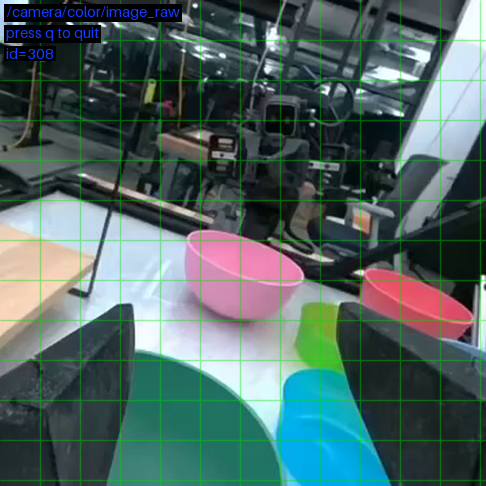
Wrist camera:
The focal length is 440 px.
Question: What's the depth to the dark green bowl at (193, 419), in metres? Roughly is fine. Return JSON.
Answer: {"value_m": 0.29}

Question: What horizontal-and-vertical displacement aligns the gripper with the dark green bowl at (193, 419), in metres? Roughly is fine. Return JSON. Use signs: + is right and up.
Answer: {"right_m": -0.01, "up_m": -0.15}

